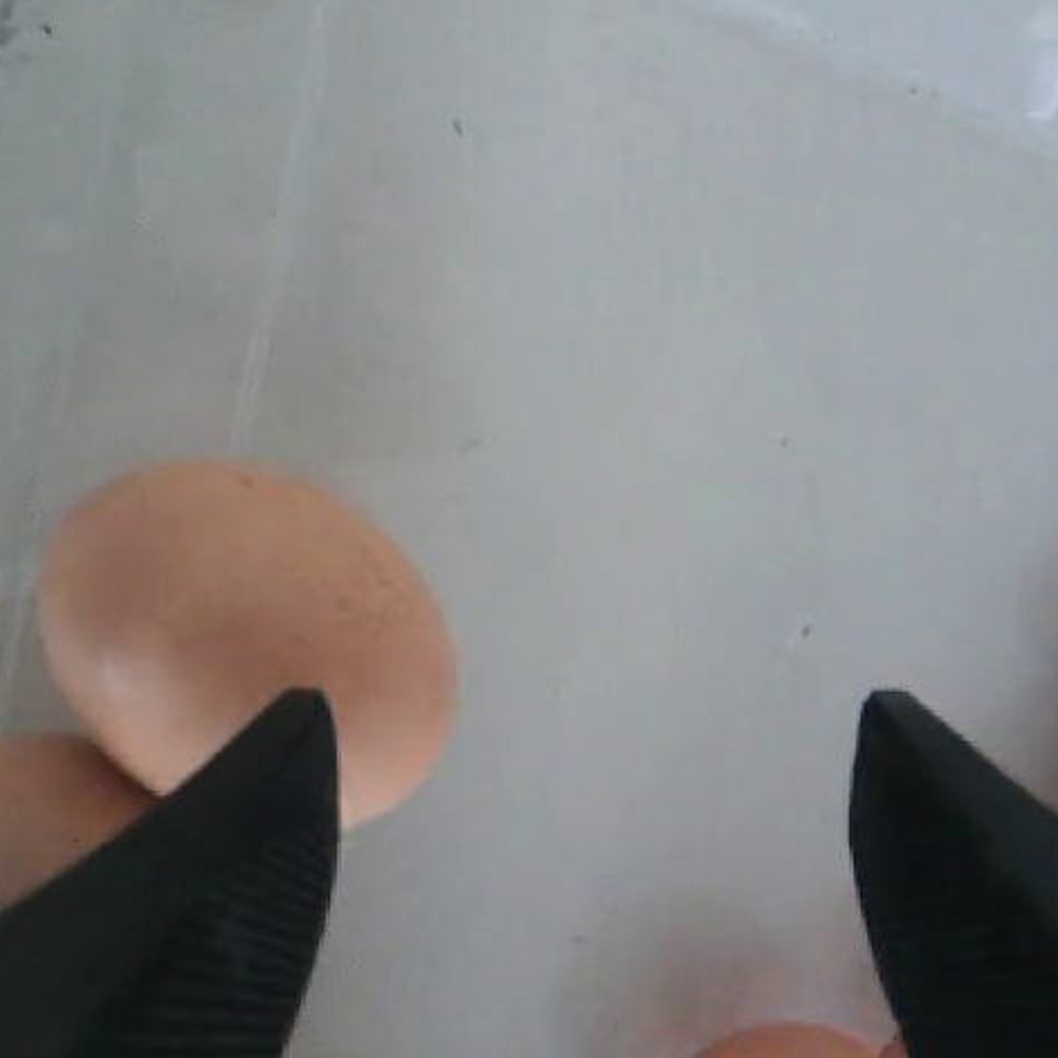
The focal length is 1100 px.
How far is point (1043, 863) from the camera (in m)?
0.085
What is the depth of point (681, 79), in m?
0.188
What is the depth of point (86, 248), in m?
0.156
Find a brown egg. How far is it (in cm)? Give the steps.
Pixel: (205, 587)
Edge pixels: (40, 600), (454, 670)
Size in the image = sqrt((454 - 40)**2 + (670 - 600)**2) = 420 px
True size ~ 5.0 cm
Distance from the camera = focal length * true size / size in the image = 1100 * 5.0 / 420 = 13.1 cm
